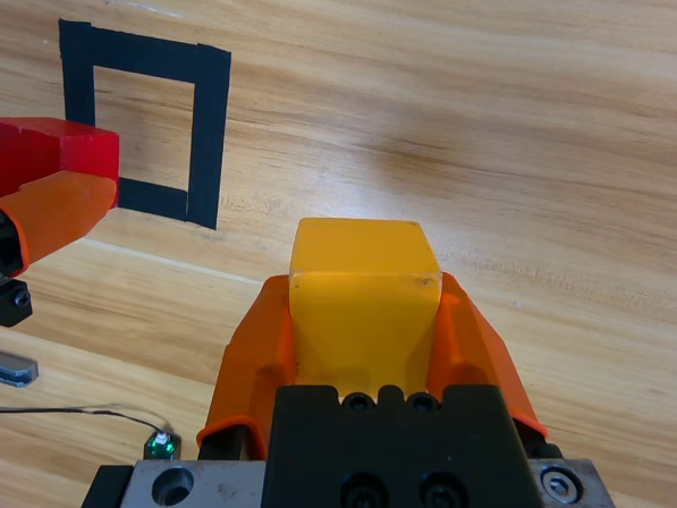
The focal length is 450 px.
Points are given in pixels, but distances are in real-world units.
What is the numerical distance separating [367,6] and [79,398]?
34.9 cm

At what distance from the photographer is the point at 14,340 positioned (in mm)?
340

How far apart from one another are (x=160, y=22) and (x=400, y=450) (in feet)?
0.837

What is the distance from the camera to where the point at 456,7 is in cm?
21.4

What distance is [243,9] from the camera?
0.760 feet

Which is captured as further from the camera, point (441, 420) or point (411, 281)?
point (411, 281)

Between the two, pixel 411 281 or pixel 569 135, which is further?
pixel 569 135

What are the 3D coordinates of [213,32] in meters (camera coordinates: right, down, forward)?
(-0.067, -0.118, 0.238)

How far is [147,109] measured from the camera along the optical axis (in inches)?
10.19

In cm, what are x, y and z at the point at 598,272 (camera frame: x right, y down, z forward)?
(14.5, 1.0, 24.6)

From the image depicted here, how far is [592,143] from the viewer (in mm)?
224

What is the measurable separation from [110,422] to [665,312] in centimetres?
39.6

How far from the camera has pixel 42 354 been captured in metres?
0.340

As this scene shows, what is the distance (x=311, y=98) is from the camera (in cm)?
24.1

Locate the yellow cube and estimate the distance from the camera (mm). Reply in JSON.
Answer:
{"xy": [363, 294], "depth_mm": 119}

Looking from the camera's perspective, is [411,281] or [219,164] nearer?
[411,281]

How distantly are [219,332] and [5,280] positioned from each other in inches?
6.14

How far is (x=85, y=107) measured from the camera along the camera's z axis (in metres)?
0.265
